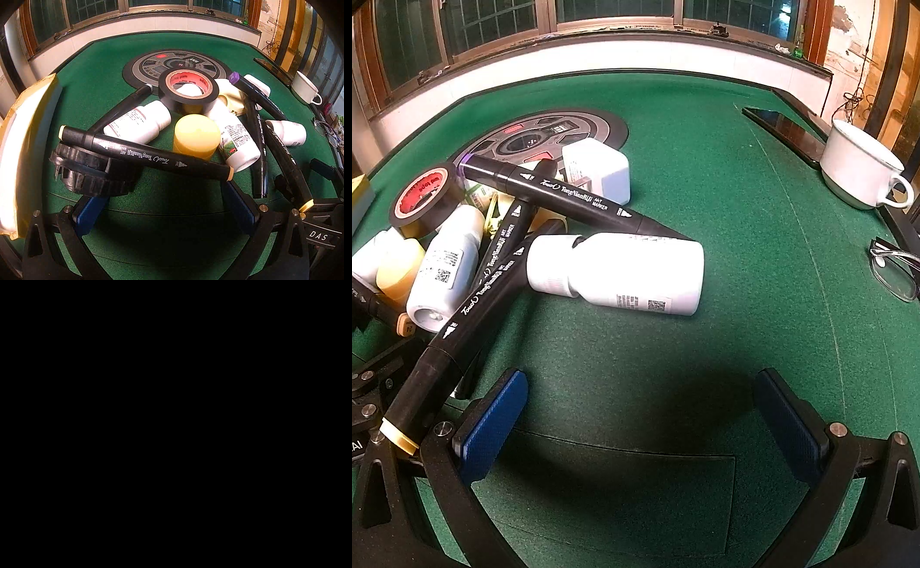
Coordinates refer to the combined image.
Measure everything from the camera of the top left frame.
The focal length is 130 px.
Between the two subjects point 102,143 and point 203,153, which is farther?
point 203,153

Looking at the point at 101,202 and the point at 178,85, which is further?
the point at 178,85

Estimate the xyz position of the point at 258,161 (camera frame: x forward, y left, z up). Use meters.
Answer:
(0.103, -0.089, -0.019)

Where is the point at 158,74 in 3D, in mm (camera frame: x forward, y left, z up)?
(211, 13, 117)

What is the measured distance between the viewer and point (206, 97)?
0.11 meters

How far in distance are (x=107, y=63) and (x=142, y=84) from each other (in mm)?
166

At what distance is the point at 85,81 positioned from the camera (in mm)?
220

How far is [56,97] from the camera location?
0.592 ft

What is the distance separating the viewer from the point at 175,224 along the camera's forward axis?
93mm

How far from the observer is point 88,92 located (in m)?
0.20

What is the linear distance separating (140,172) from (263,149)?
0.394 feet

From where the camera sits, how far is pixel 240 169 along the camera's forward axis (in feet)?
0.34

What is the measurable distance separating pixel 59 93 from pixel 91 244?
269 mm

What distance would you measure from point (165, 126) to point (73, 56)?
559mm

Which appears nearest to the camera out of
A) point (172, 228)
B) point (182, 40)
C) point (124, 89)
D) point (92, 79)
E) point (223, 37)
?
point (172, 228)

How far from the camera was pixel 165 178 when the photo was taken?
11.6cm

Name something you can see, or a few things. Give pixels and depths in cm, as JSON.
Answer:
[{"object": "yellow-capped jar", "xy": [194, 135], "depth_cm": 9.8}, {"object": "black marker", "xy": [146, 155], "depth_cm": 7.3}, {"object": "tape roll", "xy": [188, 90], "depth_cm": 11.6}]

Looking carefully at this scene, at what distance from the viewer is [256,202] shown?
0.324ft
